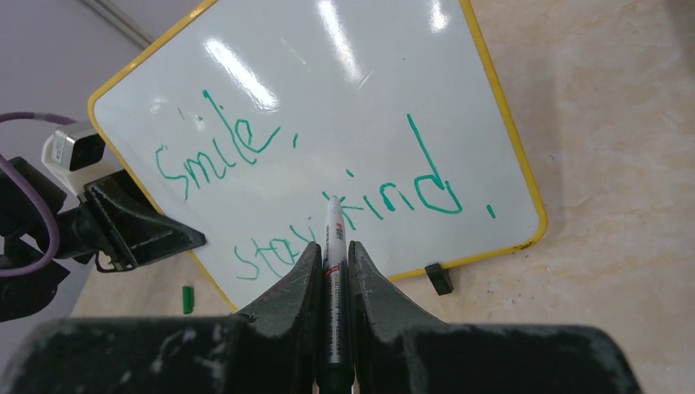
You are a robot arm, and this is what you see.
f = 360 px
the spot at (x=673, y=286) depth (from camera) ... 9.9in
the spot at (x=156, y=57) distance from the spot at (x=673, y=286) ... 17.2in
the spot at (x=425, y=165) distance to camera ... 10.7in
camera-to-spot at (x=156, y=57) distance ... 11.6in
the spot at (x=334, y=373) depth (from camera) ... 3.6in
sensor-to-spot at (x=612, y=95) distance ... 12.9in
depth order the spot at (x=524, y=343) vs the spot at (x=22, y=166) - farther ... the spot at (x=22, y=166)
